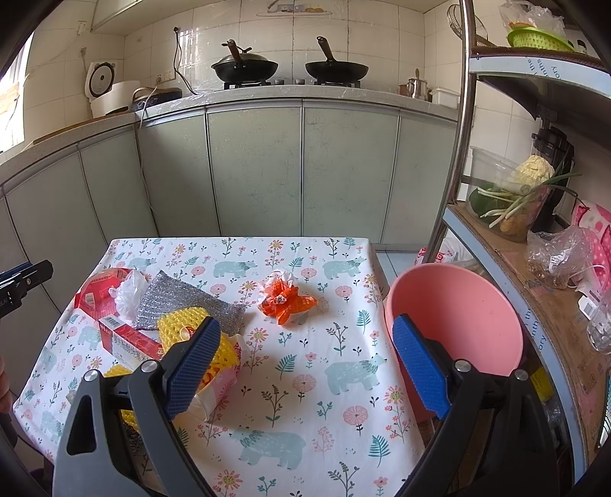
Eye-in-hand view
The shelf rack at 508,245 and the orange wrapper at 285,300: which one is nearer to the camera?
The orange wrapper.

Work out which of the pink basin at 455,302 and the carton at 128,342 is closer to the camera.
The carton.

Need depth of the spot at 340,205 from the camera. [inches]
41.0 inches.

